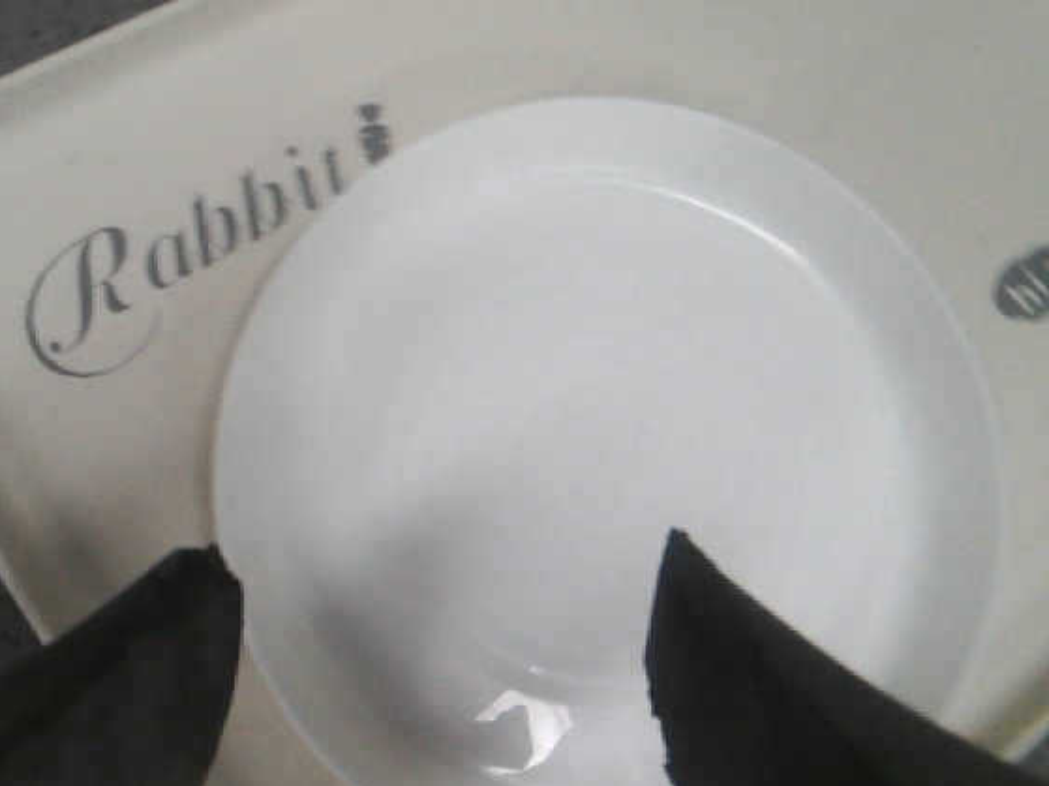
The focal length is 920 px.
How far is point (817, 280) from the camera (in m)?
0.240
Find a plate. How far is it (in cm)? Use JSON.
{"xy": [595, 323], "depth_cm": 23.0}
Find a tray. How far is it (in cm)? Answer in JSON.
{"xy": [66, 235], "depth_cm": 21.2}
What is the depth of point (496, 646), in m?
0.207
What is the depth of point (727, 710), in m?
0.096
